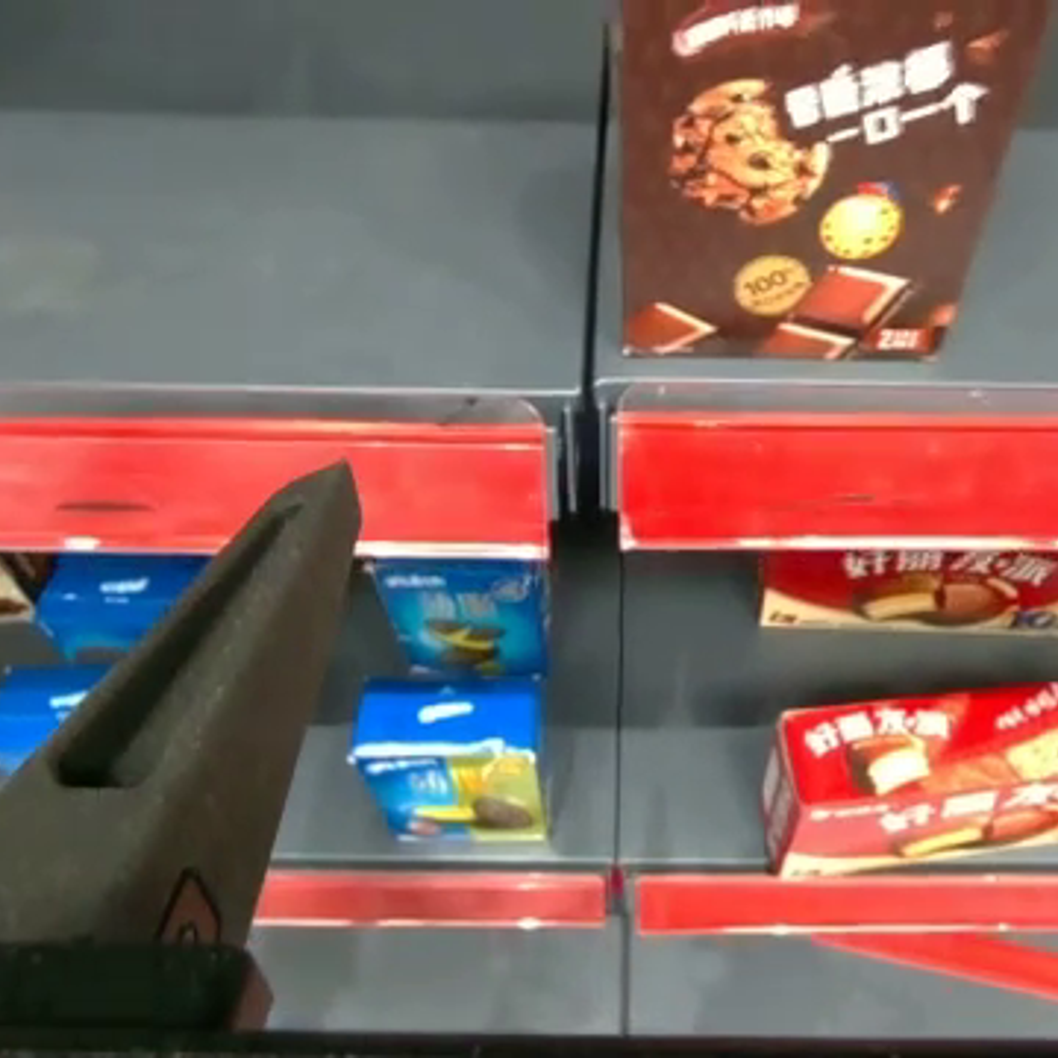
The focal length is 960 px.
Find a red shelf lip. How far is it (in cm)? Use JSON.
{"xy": [686, 900], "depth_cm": 58.4}
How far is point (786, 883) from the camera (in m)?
0.578
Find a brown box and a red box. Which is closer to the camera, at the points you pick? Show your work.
Brown box: at (818, 113), depth: about 21.4 cm
Red box: at (909, 780), depth: about 50.9 cm
Compare the depths: 21.4 < 50.9
Answer: brown box
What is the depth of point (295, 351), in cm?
28.3
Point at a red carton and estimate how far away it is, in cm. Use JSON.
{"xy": [1038, 592], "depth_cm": 64.2}
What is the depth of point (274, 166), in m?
0.338
